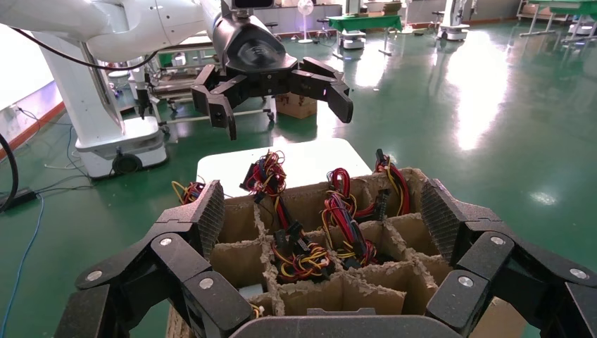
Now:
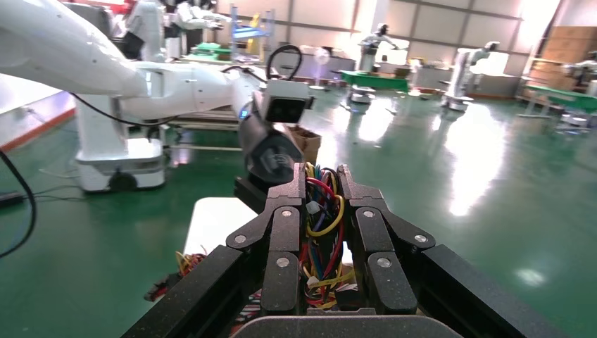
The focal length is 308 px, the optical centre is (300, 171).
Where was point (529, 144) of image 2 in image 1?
[534, 63]
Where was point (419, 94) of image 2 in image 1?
[413, 30]
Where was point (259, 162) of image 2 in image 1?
[236, 57]
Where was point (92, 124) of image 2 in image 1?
[82, 110]
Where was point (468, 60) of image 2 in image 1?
out of view
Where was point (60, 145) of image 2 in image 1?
[58, 139]
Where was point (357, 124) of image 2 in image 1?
[353, 72]
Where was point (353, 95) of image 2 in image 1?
[344, 42]
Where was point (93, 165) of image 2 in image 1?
[93, 150]
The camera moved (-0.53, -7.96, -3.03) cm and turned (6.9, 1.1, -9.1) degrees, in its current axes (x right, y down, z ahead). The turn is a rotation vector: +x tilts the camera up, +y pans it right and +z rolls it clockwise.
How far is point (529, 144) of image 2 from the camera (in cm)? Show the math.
Match in image 1: (534, 63)
Lens distortion: small
Corrected for the turn = (534, 63) rotated by (-6.9, -1.1, 9.1) degrees = (529, 140)
Disparity in y = 140 − 144 = -4 px, too small to triangulate
Depth ≈ 513.9 cm
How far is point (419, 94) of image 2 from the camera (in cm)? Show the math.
Match in image 1: (413, 30)
Lens distortion: small
Corrected for the turn = (413, 30) rotated by (-6.9, -1.1, 9.1) degrees = (419, 91)
Disparity in y = 91 − 94 = -3 px, too small to triangulate
Depth ≈ 756.5 cm
